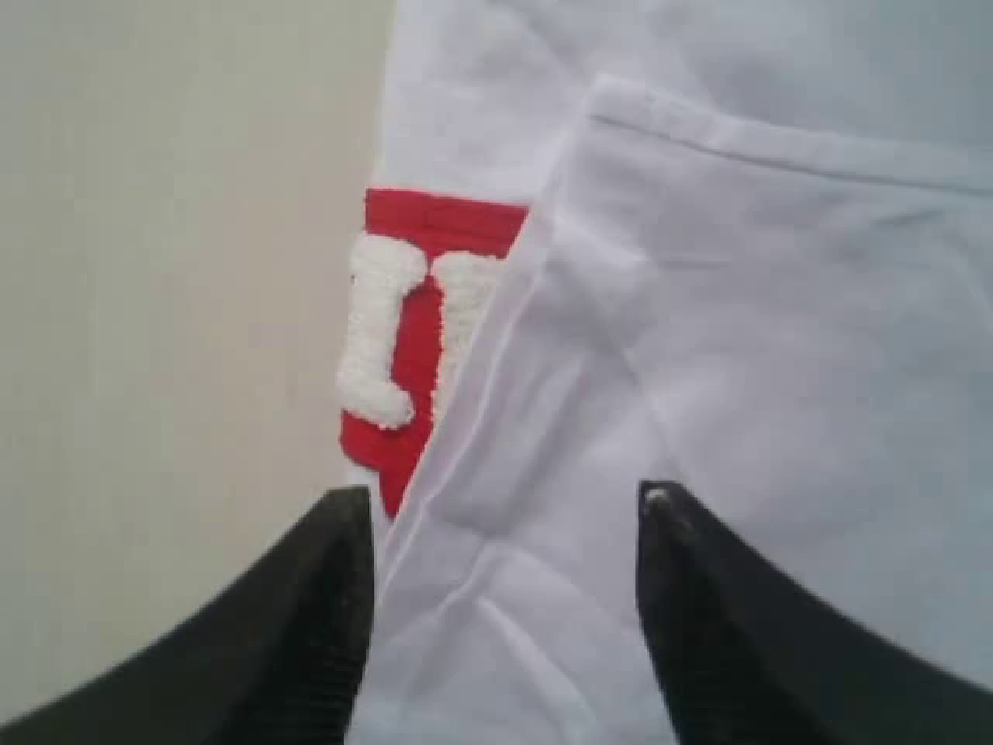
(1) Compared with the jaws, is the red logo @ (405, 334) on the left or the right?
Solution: left
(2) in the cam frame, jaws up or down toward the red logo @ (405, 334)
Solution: up
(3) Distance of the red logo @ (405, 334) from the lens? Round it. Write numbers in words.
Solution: eighteen centimetres
